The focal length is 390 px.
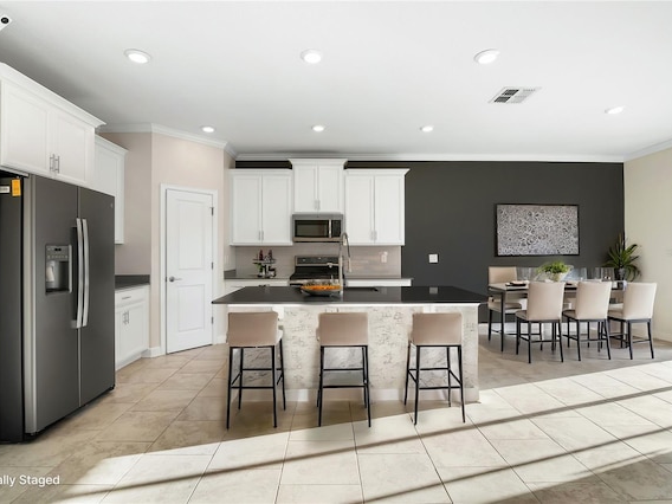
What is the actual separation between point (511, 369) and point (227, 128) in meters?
4.27

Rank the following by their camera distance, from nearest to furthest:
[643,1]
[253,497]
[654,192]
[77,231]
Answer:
[253,497]
[643,1]
[77,231]
[654,192]

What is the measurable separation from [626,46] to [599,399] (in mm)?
2822

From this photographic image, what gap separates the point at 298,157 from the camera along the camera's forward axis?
577cm

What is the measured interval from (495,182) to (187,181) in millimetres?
4572

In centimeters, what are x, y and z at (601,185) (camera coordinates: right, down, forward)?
(421, -106, 620)

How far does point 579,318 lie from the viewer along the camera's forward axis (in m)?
4.71

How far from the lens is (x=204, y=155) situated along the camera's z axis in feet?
16.8

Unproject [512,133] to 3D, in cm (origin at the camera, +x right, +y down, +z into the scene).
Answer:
(225, -152, 496)

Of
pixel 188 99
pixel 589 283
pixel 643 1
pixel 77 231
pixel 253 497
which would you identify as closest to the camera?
pixel 253 497

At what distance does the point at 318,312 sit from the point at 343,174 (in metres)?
2.96

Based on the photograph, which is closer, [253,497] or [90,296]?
[253,497]

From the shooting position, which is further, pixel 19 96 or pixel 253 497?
pixel 19 96

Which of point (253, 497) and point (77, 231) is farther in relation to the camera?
point (77, 231)

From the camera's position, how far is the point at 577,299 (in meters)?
4.71

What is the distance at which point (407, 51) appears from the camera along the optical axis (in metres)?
2.91

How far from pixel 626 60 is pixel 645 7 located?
77 cm

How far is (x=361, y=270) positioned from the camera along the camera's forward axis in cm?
601

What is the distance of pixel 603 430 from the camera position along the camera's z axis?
2790mm

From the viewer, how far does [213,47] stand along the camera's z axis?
2845 mm

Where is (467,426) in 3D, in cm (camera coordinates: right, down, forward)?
(96, 127, 282)

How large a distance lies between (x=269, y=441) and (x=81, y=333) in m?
1.65

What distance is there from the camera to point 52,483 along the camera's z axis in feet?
6.96
